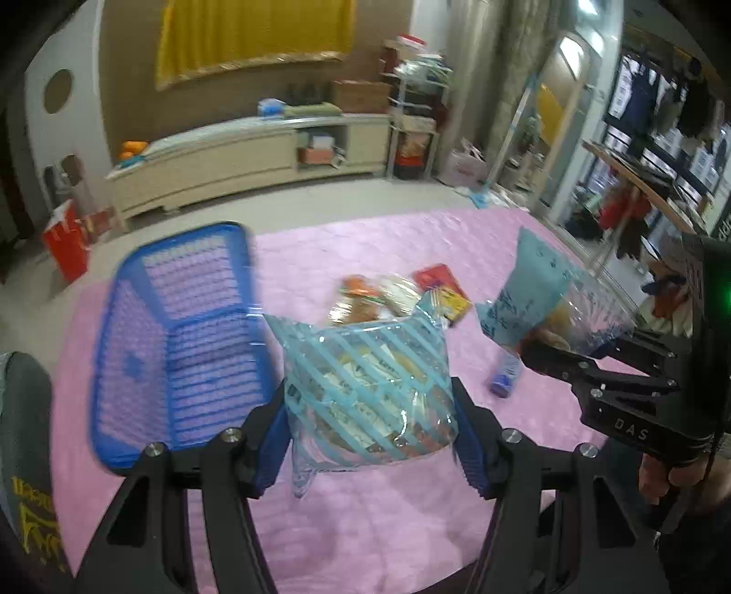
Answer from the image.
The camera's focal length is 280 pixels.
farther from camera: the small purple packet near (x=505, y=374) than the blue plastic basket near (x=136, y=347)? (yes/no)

yes

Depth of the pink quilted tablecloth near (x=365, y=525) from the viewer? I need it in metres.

0.207 metres

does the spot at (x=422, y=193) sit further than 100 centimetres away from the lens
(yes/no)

yes

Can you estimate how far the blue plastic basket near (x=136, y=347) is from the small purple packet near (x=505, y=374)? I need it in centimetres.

44.4 centimetres

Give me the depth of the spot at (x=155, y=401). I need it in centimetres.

23.3 centimetres

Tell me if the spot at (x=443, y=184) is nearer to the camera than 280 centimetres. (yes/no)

yes

